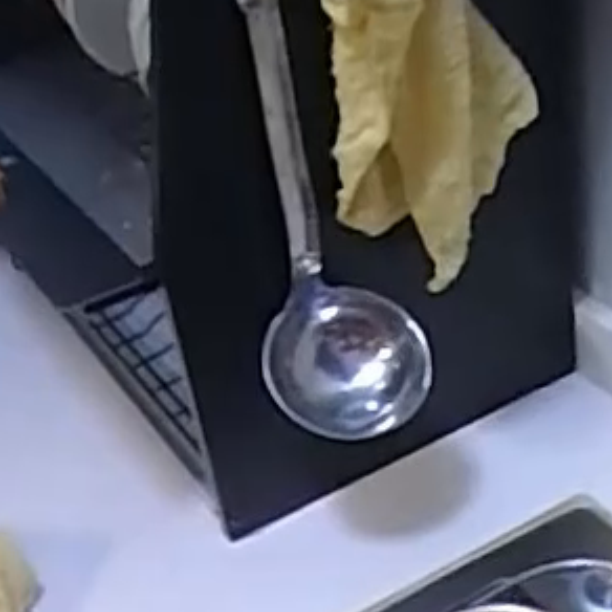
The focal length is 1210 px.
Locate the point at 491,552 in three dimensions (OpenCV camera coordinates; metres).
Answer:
(0.101, 0.134, 0.651)

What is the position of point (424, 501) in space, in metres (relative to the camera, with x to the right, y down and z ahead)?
(0.068, 0.112, 0.689)

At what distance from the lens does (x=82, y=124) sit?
794 millimetres

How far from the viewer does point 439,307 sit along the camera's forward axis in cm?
84.5

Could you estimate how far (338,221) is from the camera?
0.617 meters

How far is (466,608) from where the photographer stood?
627 mm

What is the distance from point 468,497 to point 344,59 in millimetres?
260

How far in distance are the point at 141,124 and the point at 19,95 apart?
178 millimetres

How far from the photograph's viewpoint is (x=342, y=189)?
1.931ft

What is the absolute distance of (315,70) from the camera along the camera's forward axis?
587mm

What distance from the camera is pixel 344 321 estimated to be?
0.638 meters

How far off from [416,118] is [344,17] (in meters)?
0.056

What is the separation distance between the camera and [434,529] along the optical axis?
66.7 cm

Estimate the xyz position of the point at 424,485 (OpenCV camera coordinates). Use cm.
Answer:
(6.9, 10.4, 69.9)

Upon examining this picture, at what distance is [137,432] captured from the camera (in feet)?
2.641

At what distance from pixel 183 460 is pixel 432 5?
1.117 feet
